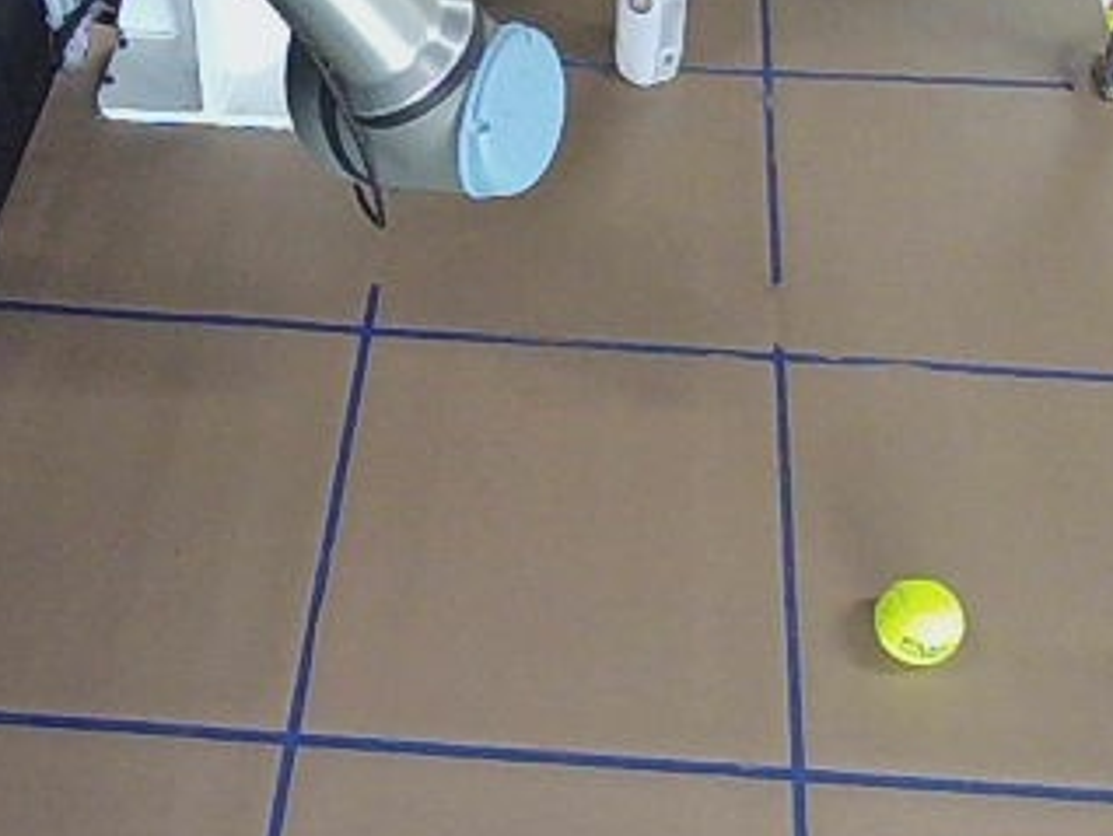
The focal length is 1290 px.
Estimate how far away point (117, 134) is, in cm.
140.5
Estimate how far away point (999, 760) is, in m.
1.012
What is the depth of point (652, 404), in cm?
120.5
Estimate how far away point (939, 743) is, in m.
1.019
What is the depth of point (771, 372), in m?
1.225
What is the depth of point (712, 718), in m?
1.030
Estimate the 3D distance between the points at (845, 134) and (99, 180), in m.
0.799
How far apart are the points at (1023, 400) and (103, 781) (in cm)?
86.8
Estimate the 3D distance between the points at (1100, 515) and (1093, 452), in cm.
6.7
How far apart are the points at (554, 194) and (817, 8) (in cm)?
43.0
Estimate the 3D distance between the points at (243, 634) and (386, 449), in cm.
21.1
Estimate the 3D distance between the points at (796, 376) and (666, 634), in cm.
29.9
